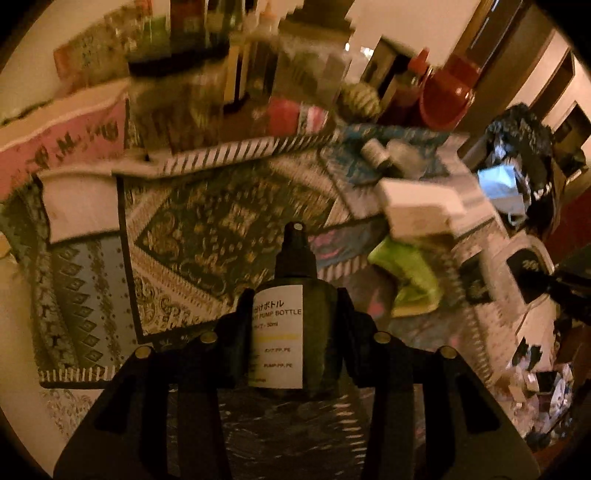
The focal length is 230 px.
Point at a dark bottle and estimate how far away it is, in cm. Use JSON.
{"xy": [296, 359], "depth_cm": 7.7}
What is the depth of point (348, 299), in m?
0.104
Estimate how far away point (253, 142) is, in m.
0.195
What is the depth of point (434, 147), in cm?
33.6
